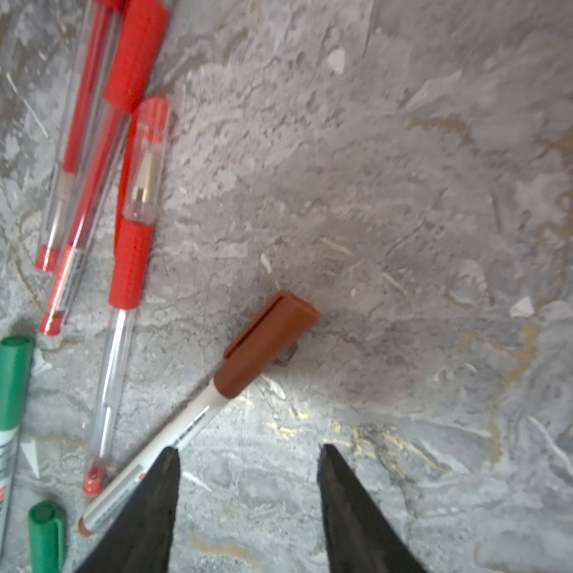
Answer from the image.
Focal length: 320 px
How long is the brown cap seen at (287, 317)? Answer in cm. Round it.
4cm

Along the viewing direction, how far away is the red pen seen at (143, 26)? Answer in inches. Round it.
4in

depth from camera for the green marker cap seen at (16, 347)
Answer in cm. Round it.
13cm

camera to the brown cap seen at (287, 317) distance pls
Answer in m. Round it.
0.10m

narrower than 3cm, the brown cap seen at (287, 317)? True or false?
true

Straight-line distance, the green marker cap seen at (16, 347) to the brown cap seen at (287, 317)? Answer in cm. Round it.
11cm

